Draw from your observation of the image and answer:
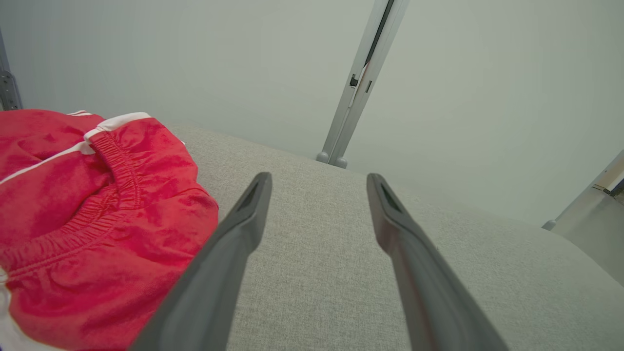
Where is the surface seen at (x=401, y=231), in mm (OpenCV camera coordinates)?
(28, 20, 75)

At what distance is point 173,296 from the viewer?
0.056 m

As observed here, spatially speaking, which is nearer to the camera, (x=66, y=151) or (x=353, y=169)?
(x=66, y=151)

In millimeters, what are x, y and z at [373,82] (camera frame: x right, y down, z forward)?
(179, -248, 690)

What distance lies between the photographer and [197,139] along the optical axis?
1.336 feet

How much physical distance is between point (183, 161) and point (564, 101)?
1.044 meters

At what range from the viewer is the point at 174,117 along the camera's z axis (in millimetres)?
740

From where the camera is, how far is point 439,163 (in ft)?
2.688

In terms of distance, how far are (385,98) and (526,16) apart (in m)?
0.412

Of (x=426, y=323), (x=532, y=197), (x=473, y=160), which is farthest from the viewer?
(x=532, y=197)

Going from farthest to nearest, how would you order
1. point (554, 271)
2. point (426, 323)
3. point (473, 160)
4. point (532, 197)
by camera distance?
point (532, 197), point (473, 160), point (554, 271), point (426, 323)

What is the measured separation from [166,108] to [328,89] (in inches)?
19.82

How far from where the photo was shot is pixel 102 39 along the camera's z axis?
626mm

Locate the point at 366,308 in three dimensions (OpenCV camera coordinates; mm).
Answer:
(53, 137, 229)

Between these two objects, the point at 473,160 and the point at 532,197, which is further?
the point at 532,197

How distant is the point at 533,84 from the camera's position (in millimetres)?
680

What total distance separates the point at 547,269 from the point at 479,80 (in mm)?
527

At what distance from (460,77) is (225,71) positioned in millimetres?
675

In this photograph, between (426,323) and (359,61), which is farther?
(359,61)

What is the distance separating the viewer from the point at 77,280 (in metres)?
0.128

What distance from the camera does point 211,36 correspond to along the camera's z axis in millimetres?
632

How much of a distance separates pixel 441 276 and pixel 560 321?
407 millimetres

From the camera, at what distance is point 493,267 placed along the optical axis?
33.7cm
